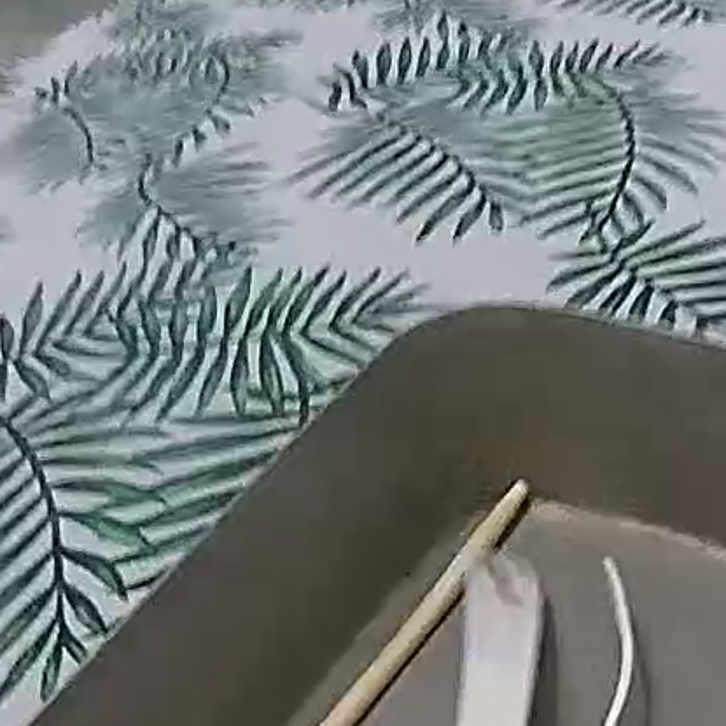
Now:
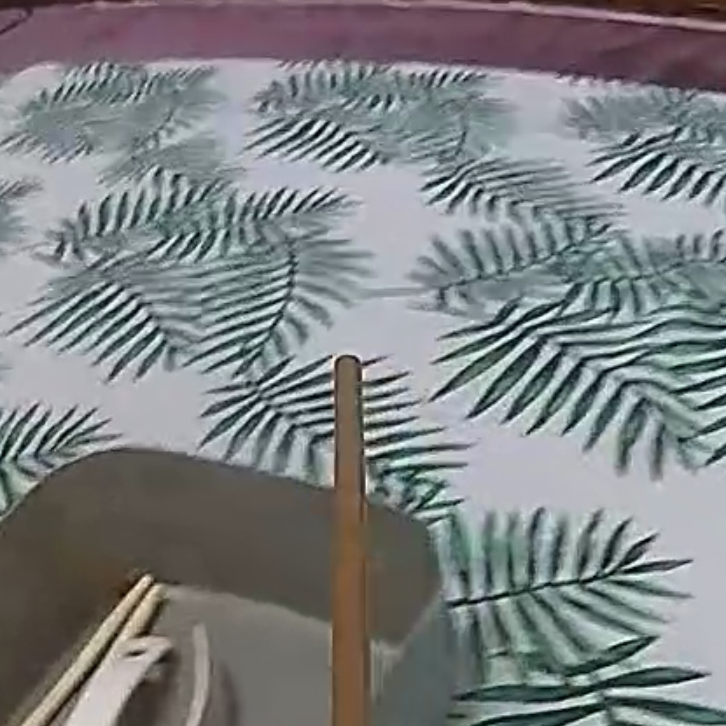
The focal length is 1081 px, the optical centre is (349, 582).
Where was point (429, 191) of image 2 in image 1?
out of view
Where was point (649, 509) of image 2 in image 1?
out of view
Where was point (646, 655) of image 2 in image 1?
out of view
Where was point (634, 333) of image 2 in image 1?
out of view
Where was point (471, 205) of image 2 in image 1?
out of view
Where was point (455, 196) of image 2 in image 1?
out of view
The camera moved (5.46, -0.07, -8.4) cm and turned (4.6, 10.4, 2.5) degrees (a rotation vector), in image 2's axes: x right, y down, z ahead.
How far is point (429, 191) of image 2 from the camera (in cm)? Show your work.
In image 1: out of view, so can't triangulate
Estimated depth ≈ 52.8 cm
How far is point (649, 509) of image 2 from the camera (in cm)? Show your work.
In image 1: out of view, so can't triangulate
Estimated depth ≈ 33.7 cm
